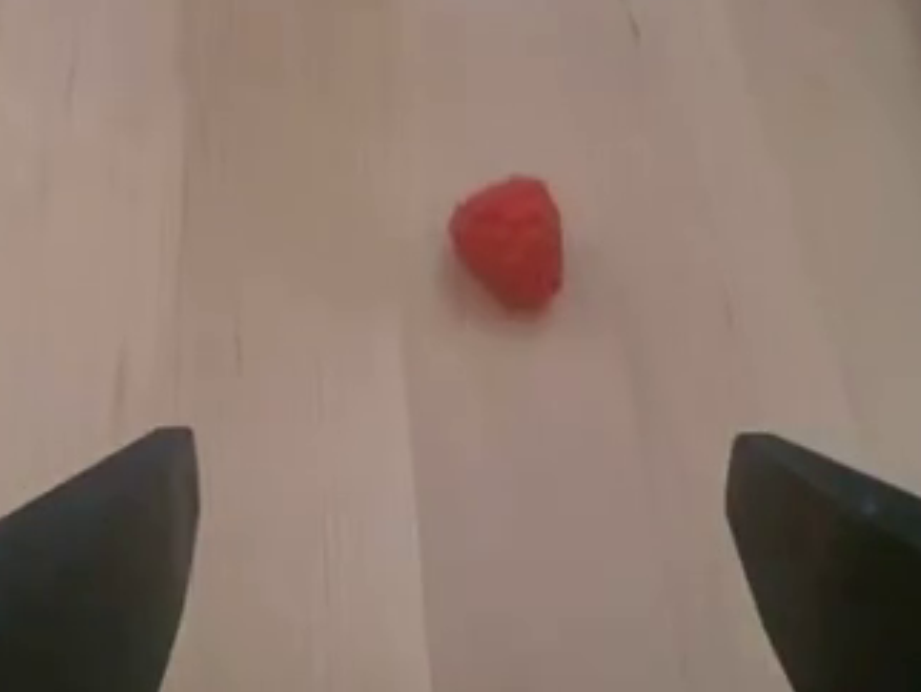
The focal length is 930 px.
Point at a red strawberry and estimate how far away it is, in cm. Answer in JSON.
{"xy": [504, 218], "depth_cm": 19.0}
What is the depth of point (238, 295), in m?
0.203
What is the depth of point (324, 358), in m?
0.198
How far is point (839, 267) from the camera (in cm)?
21.4
